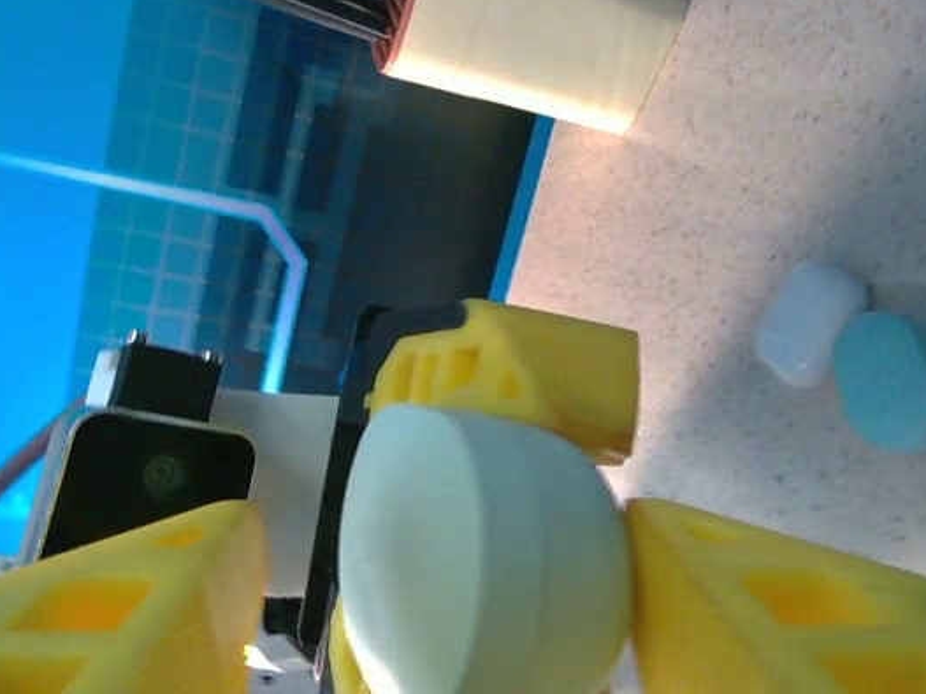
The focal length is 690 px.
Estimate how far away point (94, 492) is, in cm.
13.9
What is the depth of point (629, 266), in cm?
51.2
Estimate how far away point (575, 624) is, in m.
0.078
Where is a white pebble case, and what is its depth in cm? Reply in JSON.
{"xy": [810, 322], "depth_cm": 32.7}
